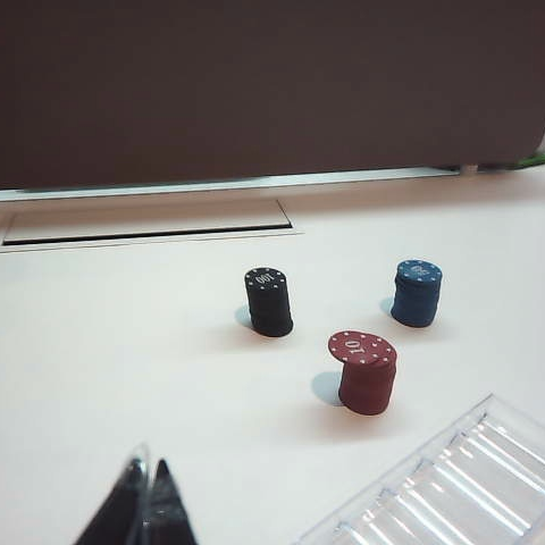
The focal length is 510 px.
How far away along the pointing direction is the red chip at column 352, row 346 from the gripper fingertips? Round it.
25 centimeters
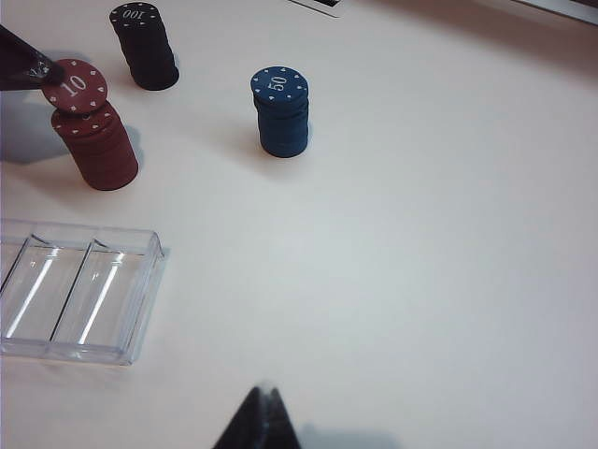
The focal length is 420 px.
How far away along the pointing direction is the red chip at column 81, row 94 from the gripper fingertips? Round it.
22 centimeters
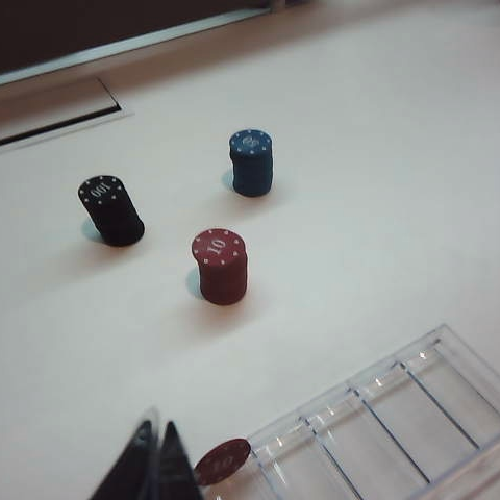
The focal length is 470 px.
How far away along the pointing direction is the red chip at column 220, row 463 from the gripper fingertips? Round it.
12 centimeters
